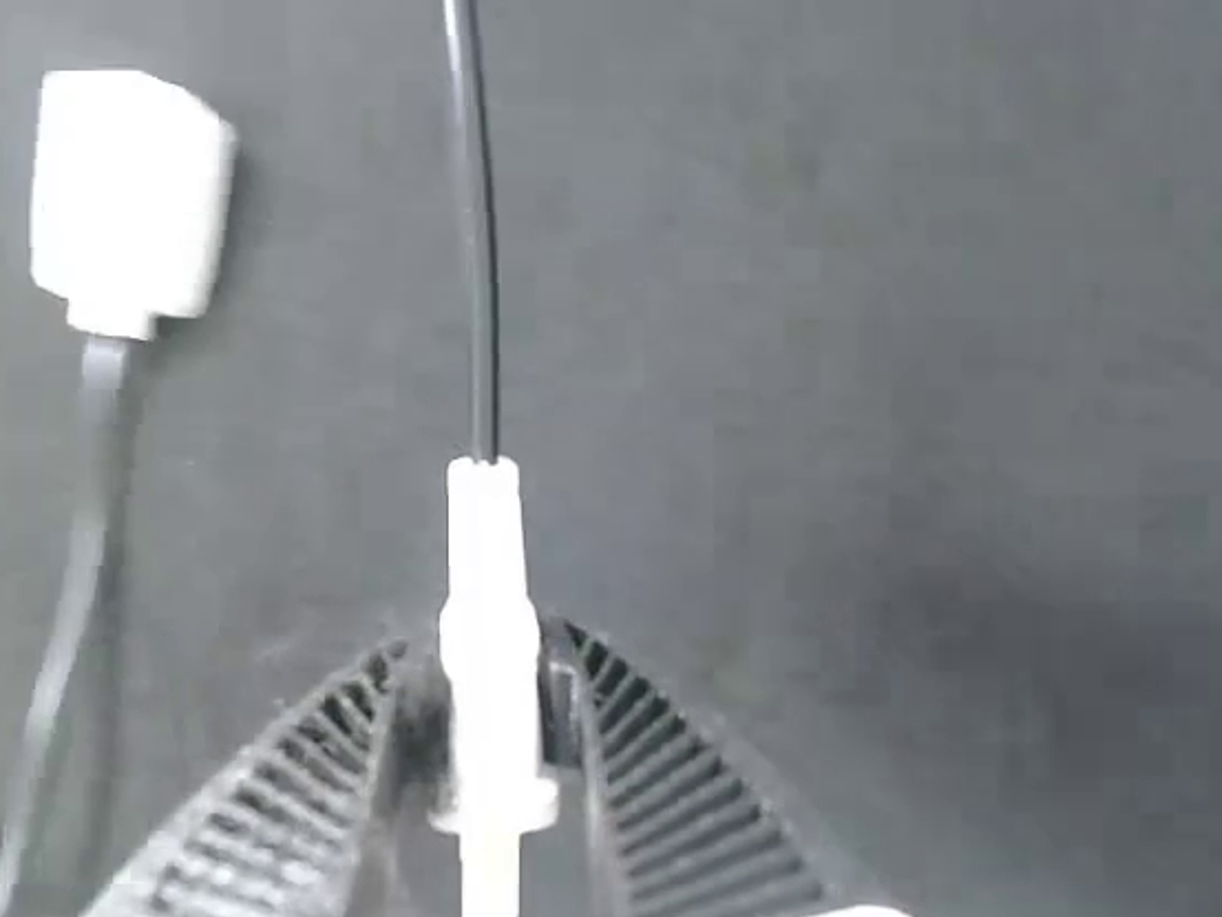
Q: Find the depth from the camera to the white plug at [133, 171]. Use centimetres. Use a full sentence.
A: Seen from the camera, the white plug at [133, 171] lies at a depth of 22.5 centimetres.
